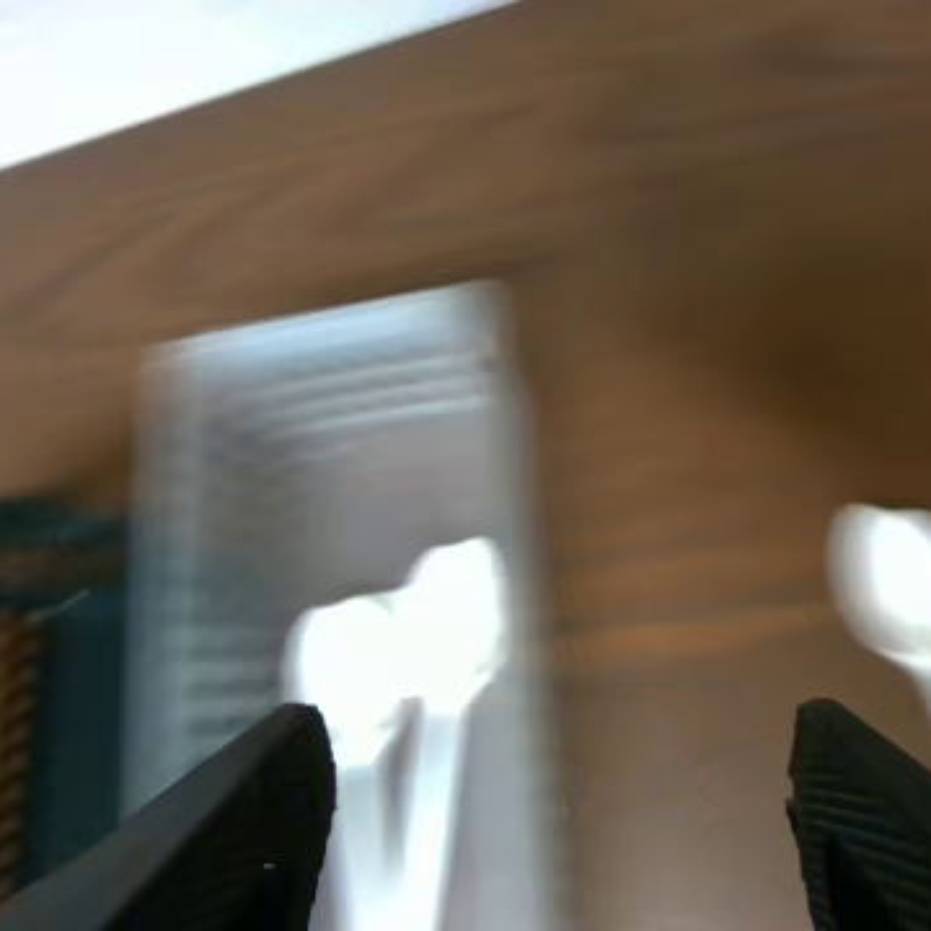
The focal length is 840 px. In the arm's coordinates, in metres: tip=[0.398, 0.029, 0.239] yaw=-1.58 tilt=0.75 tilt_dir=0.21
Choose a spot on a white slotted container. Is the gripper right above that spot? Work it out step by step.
White slotted container: pixel (332, 422)
Spot straight below the gripper: (675, 736)
Gap right in the image ≈ -0.153 m
Gap up in the image ≈ 0.140 m
Image right, in the arm's axes = (cos(yaw), sin(yaw)) = (cos(-1.58), sin(-1.58)) = (-0.009, -1.000)
Image up, in the arm's axes = (-sin(yaw), cos(yaw)) = (1.000, -0.009)
Move = gap right × image right + gap up × image up = -0.153 × (-0.009, -1.000) + 0.140 × (1.000, -0.009) = (0.141, 0.152) m
New position = tip + move = (0.398, 0.029) + (0.141, 0.152) = (0.539, 0.181) m
Distance to move = √(0.141² + 0.152²) = 0.207 m
Lined up (within 0.02 m)? 0.207 ≥ 0.02, so no
